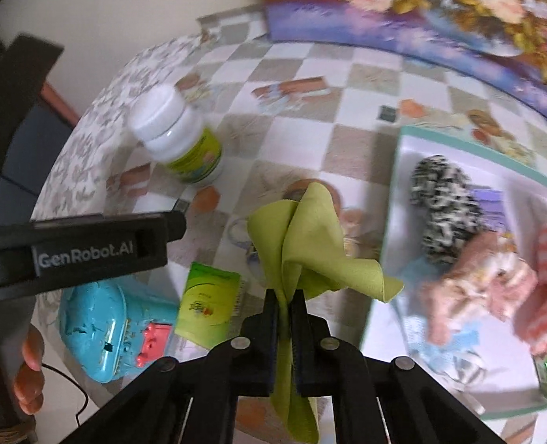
**Am I right that the spot at (444,162) is closer to the camera than the spot at (238,239), or not? Answer yes or no.**
Yes.

**Of the two, the spot at (294,92) and the spot at (474,297), which is closest to the camera?**
The spot at (474,297) is closer to the camera.

**The spot at (182,66) or the spot at (234,234): which one is nearer the camera?**
I'd say the spot at (234,234).

**What's the camera depth reading for the spot at (399,324)? Roughly is fine.**
Approximately 0.15 m.

**Estimate the distance that separates the spot at (234,234) and the spot at (444,162). Roughly is fine.**
Straight line: 0.19 m.

**distance the spot at (399,324) and the spot at (474,297)
Roughly is fine.**
0.06 m or so.

